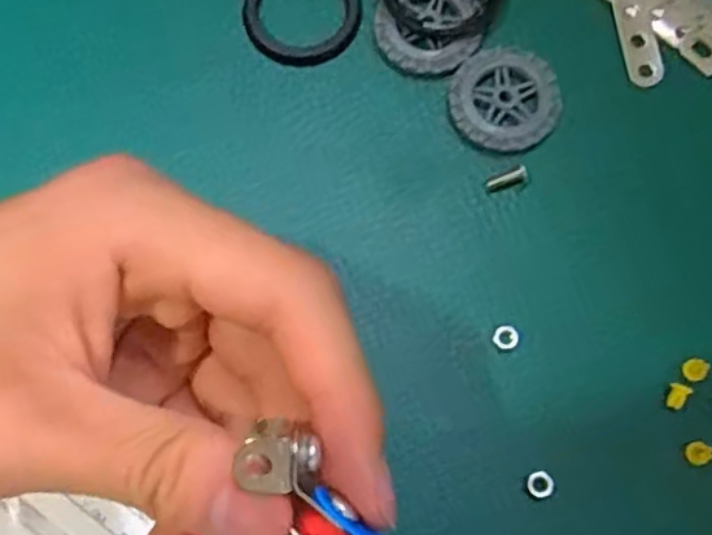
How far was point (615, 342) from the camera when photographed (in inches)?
9.69

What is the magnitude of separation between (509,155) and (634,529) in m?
0.12

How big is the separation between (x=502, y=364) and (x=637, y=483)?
0.163 ft

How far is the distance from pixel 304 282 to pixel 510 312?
0.11 metres

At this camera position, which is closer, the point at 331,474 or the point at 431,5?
the point at 331,474

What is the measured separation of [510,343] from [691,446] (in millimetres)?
58

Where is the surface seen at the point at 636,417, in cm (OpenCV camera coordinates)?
(8.0, 4.3, 24.0)

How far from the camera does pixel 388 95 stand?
265 mm

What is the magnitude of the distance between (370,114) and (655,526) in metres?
0.15

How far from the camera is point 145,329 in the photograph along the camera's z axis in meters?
0.19

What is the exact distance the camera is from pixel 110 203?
162 millimetres

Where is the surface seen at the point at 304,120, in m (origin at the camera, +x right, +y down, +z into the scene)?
(-0.017, -0.047, 0.265)

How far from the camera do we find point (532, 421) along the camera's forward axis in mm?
237

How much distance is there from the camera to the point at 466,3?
0.27 m

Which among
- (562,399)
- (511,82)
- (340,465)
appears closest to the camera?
(340,465)

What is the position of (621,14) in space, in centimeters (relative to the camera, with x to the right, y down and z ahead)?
(8.3, -7.9, 27.6)

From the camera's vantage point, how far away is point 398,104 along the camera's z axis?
26.4 centimetres

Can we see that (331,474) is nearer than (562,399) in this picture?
Yes

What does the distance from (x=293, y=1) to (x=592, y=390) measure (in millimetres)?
152

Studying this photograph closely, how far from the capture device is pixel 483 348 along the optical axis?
242 millimetres

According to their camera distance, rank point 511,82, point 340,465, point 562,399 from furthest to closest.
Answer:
point 511,82
point 562,399
point 340,465

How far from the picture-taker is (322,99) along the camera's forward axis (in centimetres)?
26.6

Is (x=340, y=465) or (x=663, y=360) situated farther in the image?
(x=663, y=360)
